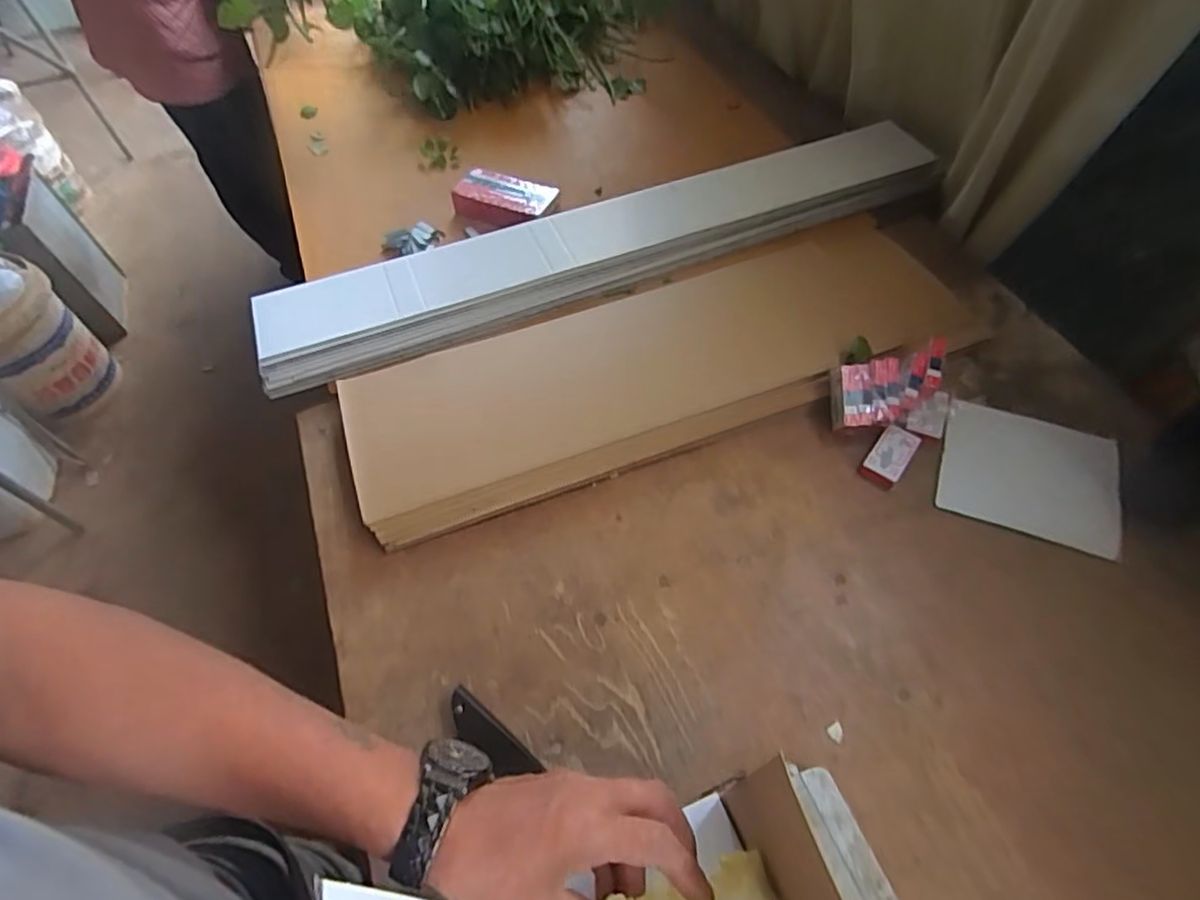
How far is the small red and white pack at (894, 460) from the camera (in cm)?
69.0
